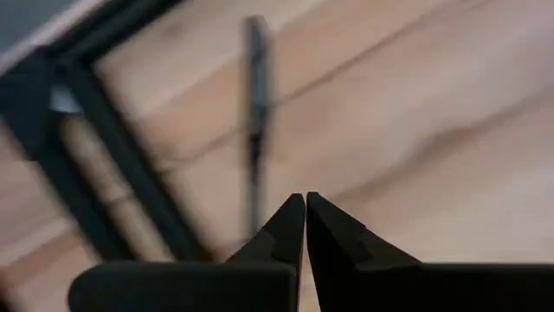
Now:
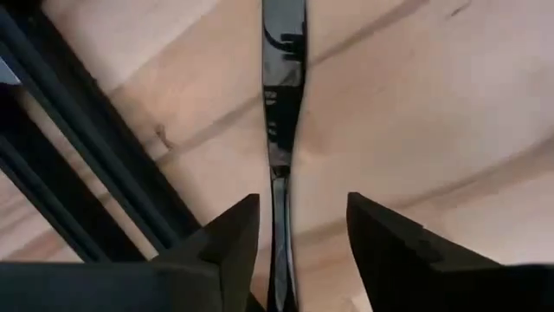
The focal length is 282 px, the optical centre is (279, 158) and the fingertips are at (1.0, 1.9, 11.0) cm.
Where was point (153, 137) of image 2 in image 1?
[162, 154]
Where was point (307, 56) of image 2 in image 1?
[272, 100]
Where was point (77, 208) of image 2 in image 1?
[96, 211]
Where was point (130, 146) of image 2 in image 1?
[144, 160]
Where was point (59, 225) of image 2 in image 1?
[79, 226]
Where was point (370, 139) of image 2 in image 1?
[313, 153]
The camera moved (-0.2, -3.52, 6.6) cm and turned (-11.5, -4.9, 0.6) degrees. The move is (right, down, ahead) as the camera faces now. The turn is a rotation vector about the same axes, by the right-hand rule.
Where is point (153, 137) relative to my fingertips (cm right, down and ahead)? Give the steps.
Match in image 1: (162, 154)
Lens distortion: small
Corrected for the turn = (162, 154) rotated by (11.5, 4.9, -0.6) degrees = (187, 99)
Shift in y = 99 - 137 = -38 px
Pixels from centre = 99 - 158 = -59 px
Depth = (focal length * move down - pixels from centre * move ahead) / shift = (282 * (-3.52) - (-59) * 6.6) / (-38) = (-992.64 - (-389.4)) / (-38) = -603.24 / (-38) = 15.9 cm
Right of the camera = (x - centre x) * depth / focal length = (153 - 279) * 15.9 / 282 = -7.1 cm
Down from the camera = (y - centre y) * depth / focal length = (137 - 158) * 15.9 / 282 = -1.2 cm
Offset = (right, down, depth) - fingertips = (-7.1, -1.2, 15.9) - (1.0, 1.9, 11.0) = (-8.1, -3.1, 4.9) cm
Would closing now pinch that exact spot? no
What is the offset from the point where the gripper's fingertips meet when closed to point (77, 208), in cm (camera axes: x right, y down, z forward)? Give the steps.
Match in image 1: (96, 211)
Lens distortion: small
Corrected for the turn = (96, 211) rotated by (11.5, 4.9, -0.6) degrees = (132, 154)
Shift in x = 132 - 77 = 55 px
Pixels from centre = 132 - 279 = -147 px
Depth = (focal length * move right - pixels from centre * move ahead) / shift = (282 * (-0.2) - (-147) * 6.6) / 55 = (-56.4 - (-970.2)) / 55 = 913.8 / 55 = 16.6 cm
Right of the camera: about -12.1 cm
Down from the camera: about 3.0 cm
Offset = (right, down, depth) - fingertips = (-12.1, 3.0, 16.6) - (1.0, 1.9, 11.0) = (-13.1, 1.1, 5.6) cm
Would closing now pinch that exact spot? no
